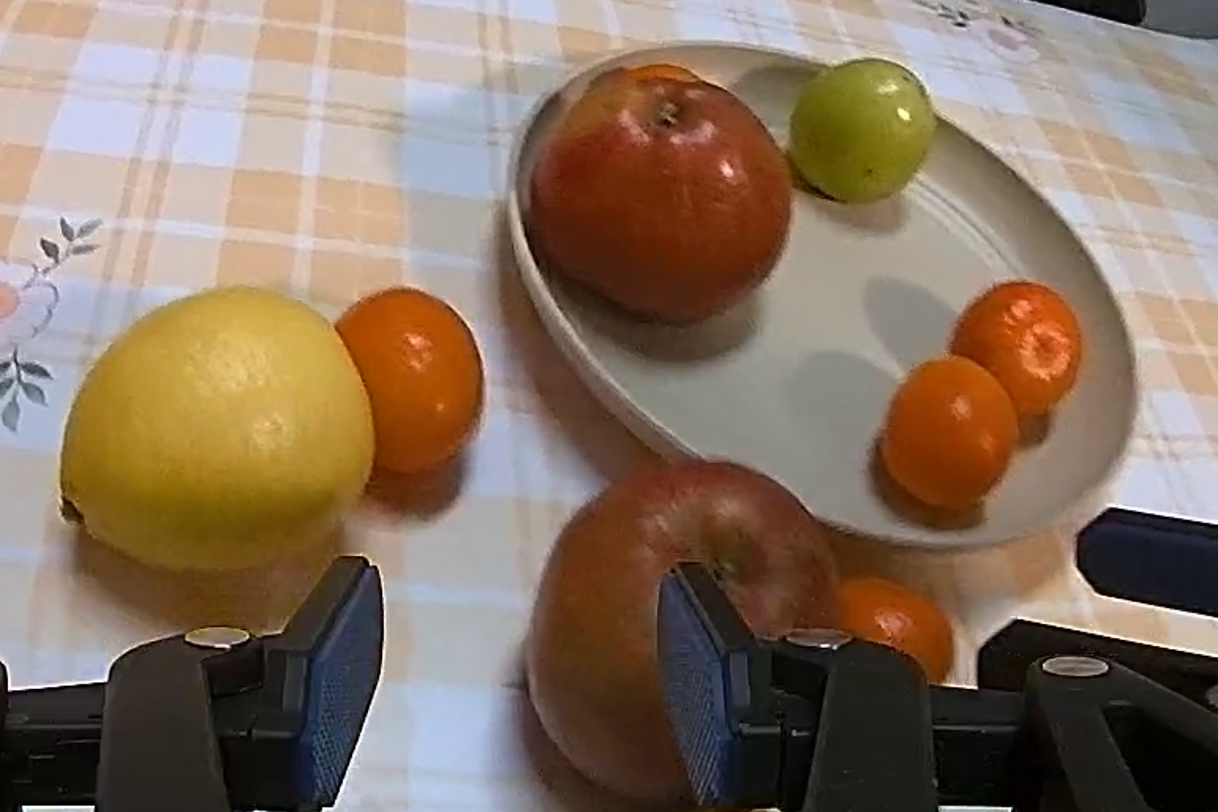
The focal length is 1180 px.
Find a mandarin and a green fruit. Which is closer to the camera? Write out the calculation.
Mandarin: at (413, 378), depth ≈ 25.5 cm
Green fruit: at (861, 130), depth ≈ 35.6 cm
Compare the depths: 25.5 < 35.6
Answer: mandarin
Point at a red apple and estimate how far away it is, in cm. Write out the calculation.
Pixel: (656, 195)
Endpoints: (547, 131), (778, 261)
Apparent span = √((778 − 547)² + (261 − 131)²) = 265 px
Actual span ≈ 6.7 cm
Depth = focal length × actual span ÷ apparent span = 1180 × 6.7 ÷ 265 = 29.8 cm
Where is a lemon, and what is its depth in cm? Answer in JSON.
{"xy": [215, 425], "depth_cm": 21.3}
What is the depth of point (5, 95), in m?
0.33
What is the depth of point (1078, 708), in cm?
8.7
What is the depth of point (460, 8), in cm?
41.6
